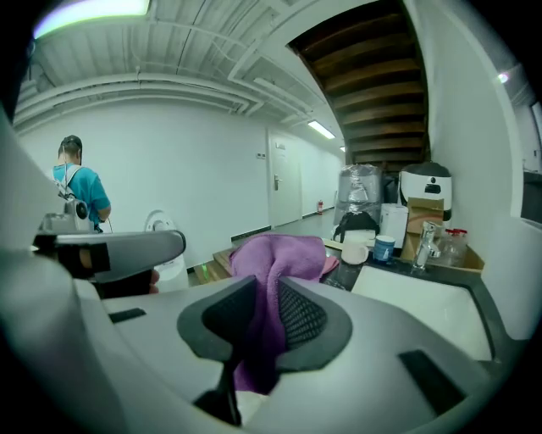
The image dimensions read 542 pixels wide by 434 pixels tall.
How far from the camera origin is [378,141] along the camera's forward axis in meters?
1.474

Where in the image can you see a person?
(80, 191)

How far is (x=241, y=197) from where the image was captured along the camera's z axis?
2146 millimetres

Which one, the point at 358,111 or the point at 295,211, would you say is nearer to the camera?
the point at 358,111

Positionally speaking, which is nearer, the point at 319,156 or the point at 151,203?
the point at 151,203

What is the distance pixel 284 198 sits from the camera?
9.307ft

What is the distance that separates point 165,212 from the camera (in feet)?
4.562

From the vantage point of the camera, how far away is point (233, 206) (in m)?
2.061

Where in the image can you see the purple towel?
(276,253)

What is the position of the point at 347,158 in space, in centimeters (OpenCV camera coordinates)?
(145.4, -105.0, 204.7)

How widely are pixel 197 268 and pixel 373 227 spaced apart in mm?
2211

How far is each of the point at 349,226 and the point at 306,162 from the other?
273.4 cm

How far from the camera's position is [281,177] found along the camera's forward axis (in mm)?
2719

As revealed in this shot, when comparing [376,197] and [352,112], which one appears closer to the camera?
[376,197]

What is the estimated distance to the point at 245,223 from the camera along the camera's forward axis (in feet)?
7.402

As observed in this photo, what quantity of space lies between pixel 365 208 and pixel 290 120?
248.4cm

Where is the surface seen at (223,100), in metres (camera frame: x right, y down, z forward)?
(-0.712, -1.798, 1.554)

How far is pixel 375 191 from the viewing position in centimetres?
114.5

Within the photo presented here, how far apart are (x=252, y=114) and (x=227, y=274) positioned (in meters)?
2.720
